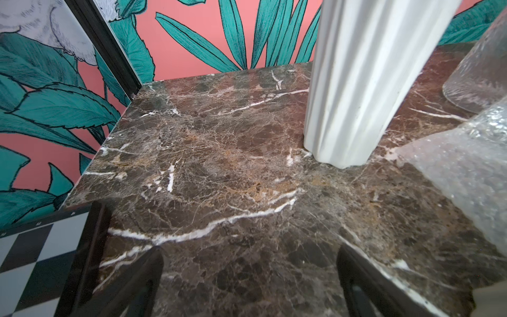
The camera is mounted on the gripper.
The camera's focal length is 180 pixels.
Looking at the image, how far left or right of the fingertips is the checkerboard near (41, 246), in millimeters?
left 185 millimeters
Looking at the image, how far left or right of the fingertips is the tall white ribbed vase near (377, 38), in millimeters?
right 79 millimeters
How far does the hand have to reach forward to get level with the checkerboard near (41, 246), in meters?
0.044 meters
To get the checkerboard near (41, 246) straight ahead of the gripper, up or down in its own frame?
down
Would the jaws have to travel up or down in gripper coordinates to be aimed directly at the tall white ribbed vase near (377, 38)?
up
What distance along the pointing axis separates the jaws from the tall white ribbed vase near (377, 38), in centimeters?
6.4 centimeters
